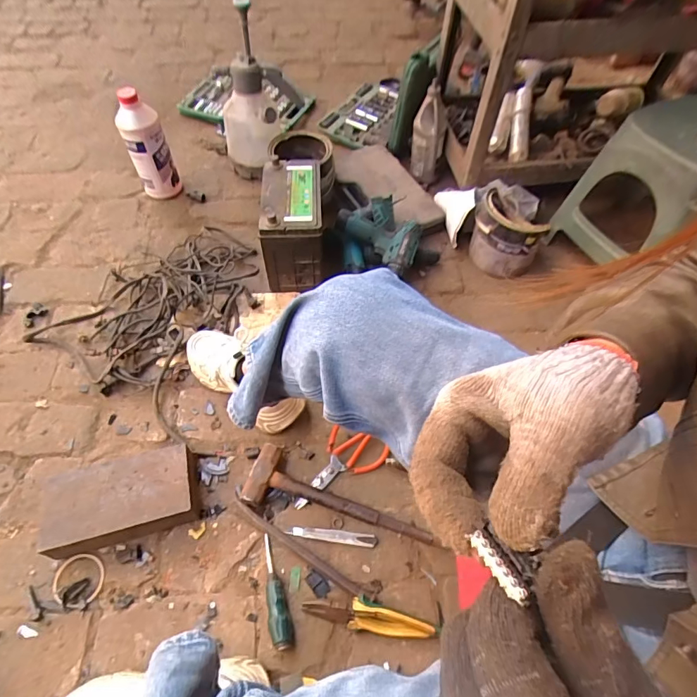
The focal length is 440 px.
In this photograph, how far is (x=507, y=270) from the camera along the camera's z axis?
40.02 inches

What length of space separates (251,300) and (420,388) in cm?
58.5

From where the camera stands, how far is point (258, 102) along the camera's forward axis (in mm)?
903

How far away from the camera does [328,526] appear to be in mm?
719

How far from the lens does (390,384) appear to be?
39.8cm

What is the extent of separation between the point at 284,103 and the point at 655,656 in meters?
1.229

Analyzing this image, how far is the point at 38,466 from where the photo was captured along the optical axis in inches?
29.01

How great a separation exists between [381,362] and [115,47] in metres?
1.323

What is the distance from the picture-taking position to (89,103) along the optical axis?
1113mm

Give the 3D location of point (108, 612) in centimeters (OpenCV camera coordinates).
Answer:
(-35.4, 38.9, 64.0)

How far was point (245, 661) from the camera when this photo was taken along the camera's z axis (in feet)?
1.961

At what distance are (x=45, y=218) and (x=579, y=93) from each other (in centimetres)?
145.3

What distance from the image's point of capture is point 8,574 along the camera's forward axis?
655mm

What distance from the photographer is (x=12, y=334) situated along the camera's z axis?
0.845m

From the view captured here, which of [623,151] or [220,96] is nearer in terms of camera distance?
[623,151]

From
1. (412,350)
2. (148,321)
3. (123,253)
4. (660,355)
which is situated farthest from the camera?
(123,253)

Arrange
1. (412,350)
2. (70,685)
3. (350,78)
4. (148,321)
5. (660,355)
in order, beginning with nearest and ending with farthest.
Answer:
(660,355) → (412,350) → (70,685) → (148,321) → (350,78)

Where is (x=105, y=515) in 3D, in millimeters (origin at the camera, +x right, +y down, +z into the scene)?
(-366, 250, 654)

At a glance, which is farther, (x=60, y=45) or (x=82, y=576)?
(x=60, y=45)

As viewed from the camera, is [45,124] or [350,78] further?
[350,78]

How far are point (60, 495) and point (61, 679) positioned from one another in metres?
0.243

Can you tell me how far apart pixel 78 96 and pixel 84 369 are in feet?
2.539

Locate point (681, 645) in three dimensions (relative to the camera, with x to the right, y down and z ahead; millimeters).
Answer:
(236, 210, 308)
